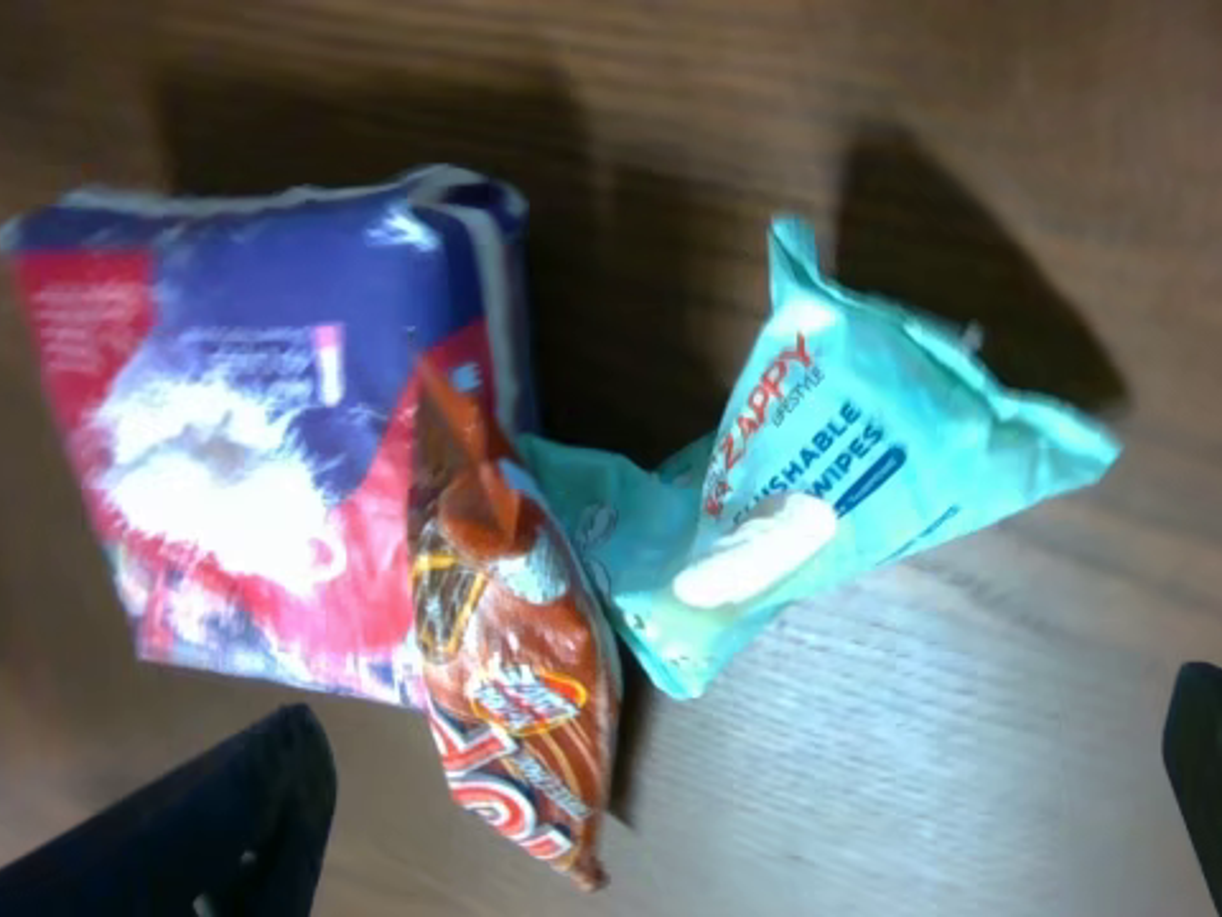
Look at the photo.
With the photo rotated by two full turns, is the brown foil packet located at (x=520, y=666) to the left or right of the mint-green plastic pouch?
=> Left.
Does moving the mint-green plastic pouch to the image centre require increasing its x-coordinate?
=> No.
